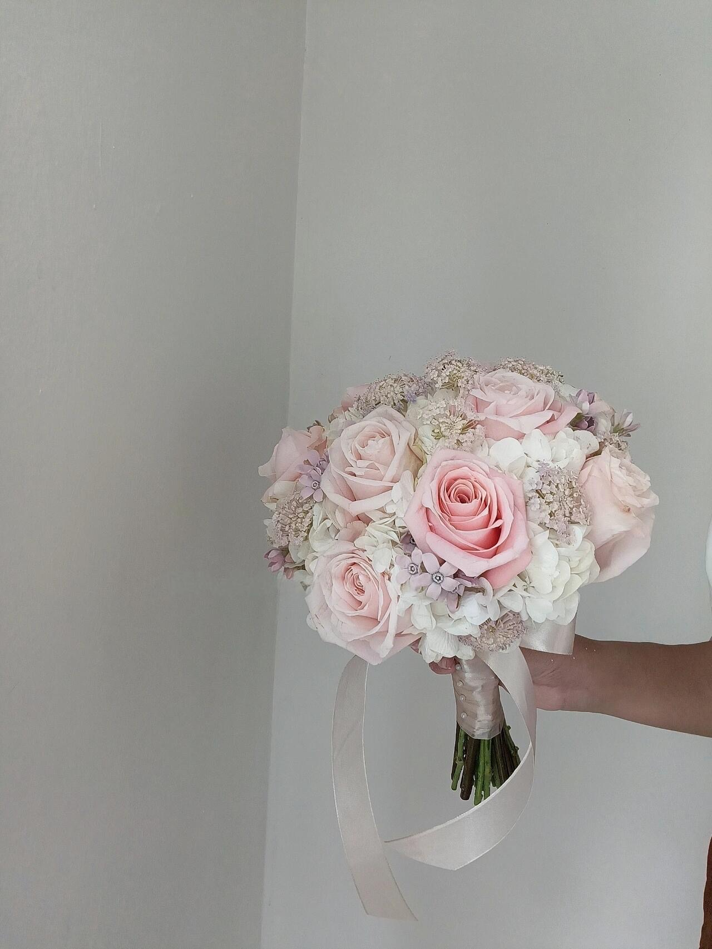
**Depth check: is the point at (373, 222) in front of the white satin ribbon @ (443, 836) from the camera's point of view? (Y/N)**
N

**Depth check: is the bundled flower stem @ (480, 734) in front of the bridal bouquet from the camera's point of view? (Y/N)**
N

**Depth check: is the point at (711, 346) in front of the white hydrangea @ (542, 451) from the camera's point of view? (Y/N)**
N

